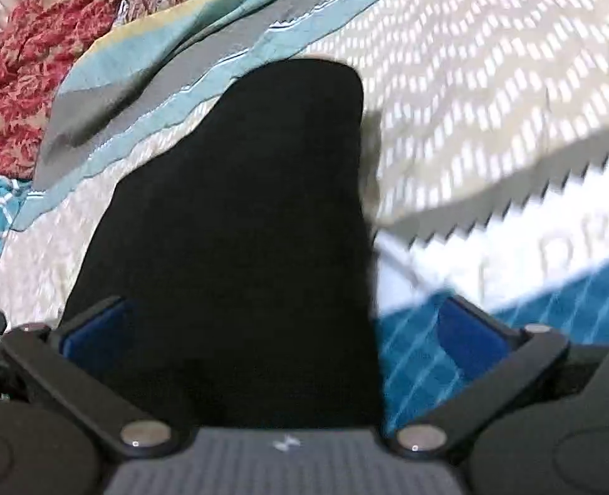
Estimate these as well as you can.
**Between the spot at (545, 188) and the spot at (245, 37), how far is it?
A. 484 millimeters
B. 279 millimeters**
A

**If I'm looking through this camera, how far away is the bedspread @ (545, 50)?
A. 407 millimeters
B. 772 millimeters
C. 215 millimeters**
C

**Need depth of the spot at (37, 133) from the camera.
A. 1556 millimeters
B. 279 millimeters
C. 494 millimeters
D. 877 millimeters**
D

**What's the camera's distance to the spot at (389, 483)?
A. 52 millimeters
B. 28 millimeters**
A

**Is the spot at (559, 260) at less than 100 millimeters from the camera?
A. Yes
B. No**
B

